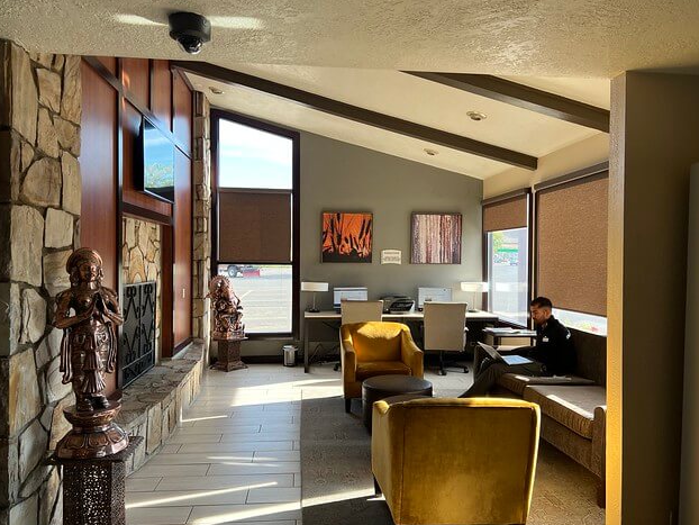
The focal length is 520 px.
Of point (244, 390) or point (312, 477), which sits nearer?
point (312, 477)

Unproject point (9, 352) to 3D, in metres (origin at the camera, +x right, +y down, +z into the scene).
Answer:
(-1.32, 0.35, 2.01)

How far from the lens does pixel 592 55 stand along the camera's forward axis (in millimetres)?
2057

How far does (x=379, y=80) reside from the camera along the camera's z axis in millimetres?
4951

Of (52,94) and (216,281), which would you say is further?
(216,281)

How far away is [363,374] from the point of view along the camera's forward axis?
4893 mm

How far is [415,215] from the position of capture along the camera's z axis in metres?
7.64

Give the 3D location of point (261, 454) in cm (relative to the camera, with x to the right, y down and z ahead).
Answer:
(-65, 142, 382)

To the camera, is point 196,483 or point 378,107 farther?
point 378,107

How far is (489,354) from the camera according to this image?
479cm

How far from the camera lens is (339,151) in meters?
7.52

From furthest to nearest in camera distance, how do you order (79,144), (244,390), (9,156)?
(244,390), (79,144), (9,156)

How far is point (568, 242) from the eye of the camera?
533cm

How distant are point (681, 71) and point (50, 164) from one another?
2772 mm

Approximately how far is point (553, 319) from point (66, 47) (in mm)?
4061

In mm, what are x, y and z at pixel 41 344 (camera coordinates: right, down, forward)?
(-1355, 360, 2281)

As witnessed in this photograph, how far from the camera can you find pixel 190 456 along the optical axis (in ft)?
12.4

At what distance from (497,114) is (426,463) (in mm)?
3810

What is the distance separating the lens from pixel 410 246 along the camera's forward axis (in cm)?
765

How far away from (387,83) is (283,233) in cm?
308

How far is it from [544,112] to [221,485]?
3.84 m

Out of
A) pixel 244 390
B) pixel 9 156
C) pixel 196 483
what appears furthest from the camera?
pixel 244 390

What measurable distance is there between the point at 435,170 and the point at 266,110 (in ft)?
8.46
